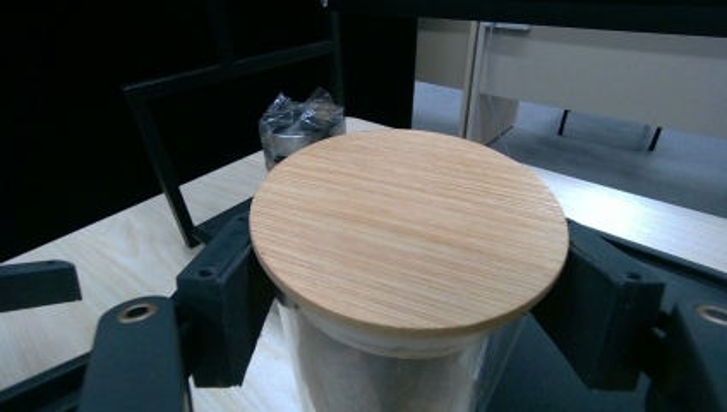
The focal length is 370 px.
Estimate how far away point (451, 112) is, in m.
2.327
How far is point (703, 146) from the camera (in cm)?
186.3
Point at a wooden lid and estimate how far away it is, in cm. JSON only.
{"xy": [410, 230], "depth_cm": 6.5}
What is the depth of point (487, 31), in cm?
148.7
